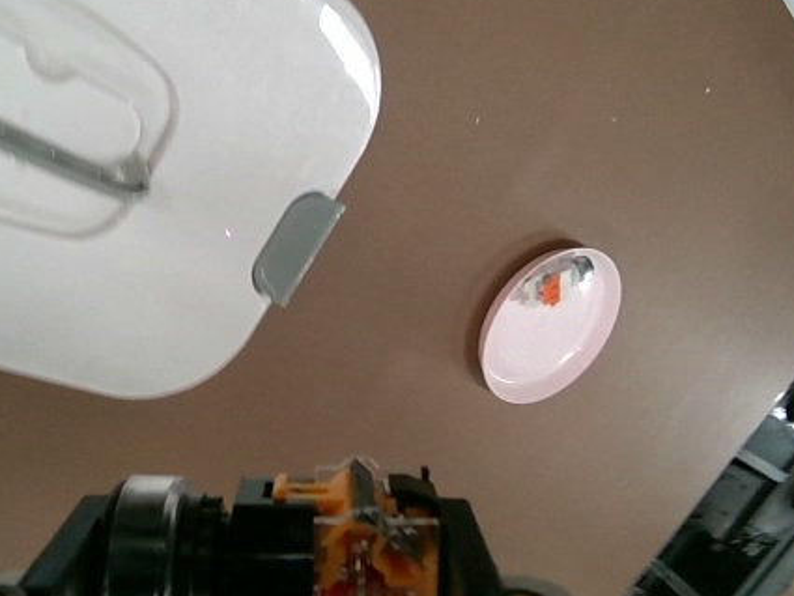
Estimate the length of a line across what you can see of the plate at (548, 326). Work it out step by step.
True size: about 18.3 cm
Edges: (488, 384), (612, 260)
Apparent size = sqrt((612 - 488)^2 + (384 - 260)^2) = 175 px
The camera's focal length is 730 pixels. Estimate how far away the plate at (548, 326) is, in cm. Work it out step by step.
Depth = focal length * true size / apparent size = 730 * 18.3 / 175 = 76.3 cm
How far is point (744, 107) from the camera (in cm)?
76.6
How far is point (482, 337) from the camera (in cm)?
71.6
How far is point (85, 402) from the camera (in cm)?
55.5
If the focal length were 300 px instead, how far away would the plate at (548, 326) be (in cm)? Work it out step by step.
Depth = focal length * true size / apparent size = 300 * 18.3 / 175 = 31.4 cm
